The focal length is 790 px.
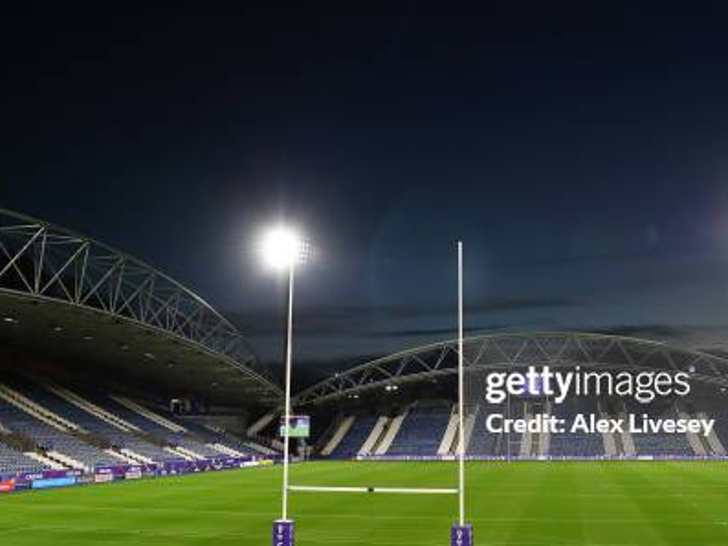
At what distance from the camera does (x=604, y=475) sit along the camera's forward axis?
51144 mm

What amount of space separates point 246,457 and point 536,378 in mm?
29845

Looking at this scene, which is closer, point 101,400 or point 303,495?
point 303,495

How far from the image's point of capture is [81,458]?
51.4 metres

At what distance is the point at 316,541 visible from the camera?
22210 millimetres

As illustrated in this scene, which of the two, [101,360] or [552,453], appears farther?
[552,453]

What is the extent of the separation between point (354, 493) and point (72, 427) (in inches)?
1115

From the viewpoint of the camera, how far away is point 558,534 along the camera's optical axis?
23202 millimetres

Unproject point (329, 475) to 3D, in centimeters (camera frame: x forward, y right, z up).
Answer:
(5455, -243, -1411)

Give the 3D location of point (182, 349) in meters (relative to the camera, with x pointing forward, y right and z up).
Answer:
(59.13, -13.68, -5.74)

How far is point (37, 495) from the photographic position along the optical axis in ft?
125

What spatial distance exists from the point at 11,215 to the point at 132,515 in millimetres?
16613

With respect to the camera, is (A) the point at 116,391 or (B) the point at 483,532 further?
(A) the point at 116,391

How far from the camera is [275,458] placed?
75.4m

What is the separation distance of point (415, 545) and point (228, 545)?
5.16 meters

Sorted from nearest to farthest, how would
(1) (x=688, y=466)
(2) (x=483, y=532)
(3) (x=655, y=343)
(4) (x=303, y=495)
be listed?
(2) (x=483, y=532)
(4) (x=303, y=495)
(1) (x=688, y=466)
(3) (x=655, y=343)

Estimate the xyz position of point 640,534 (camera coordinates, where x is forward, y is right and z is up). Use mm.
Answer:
(23189, 8190, -7734)

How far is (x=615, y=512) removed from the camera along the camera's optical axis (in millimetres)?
29307

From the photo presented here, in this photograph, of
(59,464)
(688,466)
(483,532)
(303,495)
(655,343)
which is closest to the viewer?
(483,532)

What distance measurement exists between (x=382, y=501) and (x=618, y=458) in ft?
164

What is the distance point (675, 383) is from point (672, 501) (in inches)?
1922

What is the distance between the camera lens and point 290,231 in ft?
68.6

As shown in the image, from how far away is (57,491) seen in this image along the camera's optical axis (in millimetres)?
40151
